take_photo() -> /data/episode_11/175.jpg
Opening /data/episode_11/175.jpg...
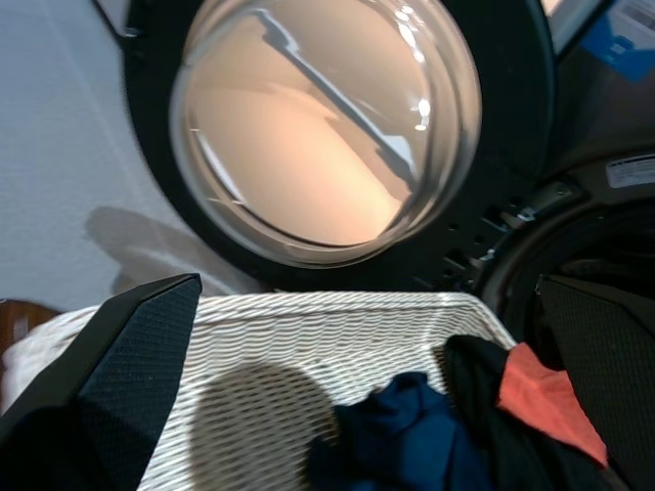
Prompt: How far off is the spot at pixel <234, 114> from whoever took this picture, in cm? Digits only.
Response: 38.5

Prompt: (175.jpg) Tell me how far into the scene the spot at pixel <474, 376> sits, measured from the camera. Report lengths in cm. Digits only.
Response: 40.9

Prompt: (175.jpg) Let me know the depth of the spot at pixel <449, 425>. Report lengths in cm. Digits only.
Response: 29.3

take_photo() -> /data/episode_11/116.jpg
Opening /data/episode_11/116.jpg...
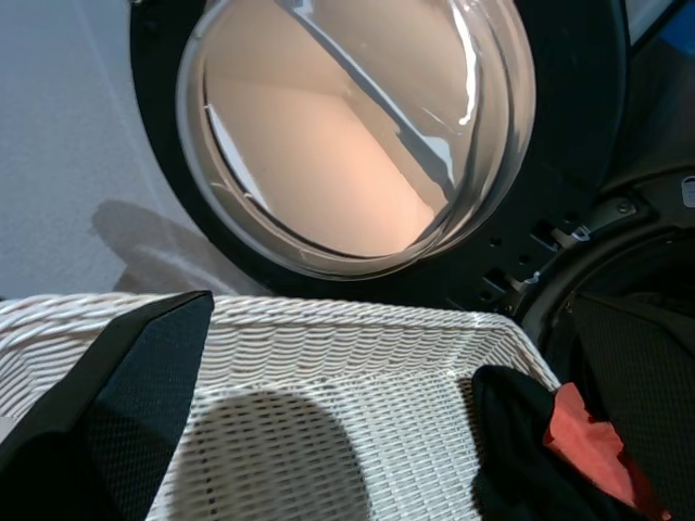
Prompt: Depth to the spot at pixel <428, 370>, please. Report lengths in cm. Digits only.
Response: 41.0

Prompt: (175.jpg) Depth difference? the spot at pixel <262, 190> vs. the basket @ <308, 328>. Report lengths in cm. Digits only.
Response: 9.4

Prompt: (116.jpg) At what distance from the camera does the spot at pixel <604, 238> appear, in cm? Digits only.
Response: 38.9

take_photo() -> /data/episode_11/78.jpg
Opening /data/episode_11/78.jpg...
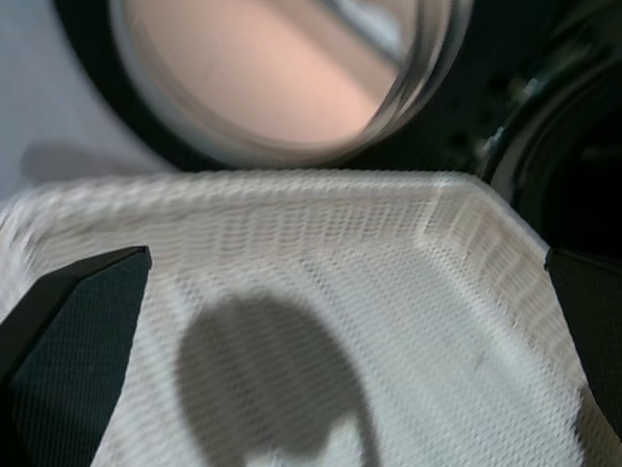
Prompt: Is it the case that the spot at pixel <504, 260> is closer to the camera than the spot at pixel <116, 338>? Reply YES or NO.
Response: NO

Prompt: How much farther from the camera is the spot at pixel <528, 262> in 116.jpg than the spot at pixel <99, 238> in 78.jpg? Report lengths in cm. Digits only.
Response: 16.8

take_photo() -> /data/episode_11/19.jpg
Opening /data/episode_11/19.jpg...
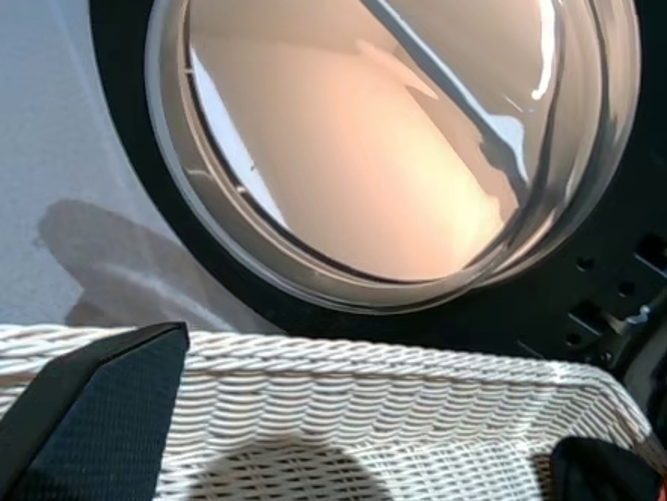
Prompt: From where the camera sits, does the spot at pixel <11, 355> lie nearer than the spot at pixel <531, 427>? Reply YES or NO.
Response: YES

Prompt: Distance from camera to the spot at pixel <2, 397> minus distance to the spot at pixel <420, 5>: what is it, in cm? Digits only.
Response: -11.6

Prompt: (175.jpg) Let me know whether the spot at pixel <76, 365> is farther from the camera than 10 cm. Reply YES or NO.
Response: NO

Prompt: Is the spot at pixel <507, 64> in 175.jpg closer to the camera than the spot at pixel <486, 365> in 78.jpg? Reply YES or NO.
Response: YES

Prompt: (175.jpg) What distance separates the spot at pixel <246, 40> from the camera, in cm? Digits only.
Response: 34.9

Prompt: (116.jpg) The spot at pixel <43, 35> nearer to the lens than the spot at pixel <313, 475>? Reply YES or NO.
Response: NO

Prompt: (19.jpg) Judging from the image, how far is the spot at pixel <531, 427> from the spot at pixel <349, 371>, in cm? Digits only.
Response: 19.9

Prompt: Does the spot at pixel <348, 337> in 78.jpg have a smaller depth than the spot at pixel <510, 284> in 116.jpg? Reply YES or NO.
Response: YES

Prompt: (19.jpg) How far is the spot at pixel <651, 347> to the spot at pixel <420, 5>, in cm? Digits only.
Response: 29.0

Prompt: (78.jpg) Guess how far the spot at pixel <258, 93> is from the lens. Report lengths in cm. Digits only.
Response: 41.4

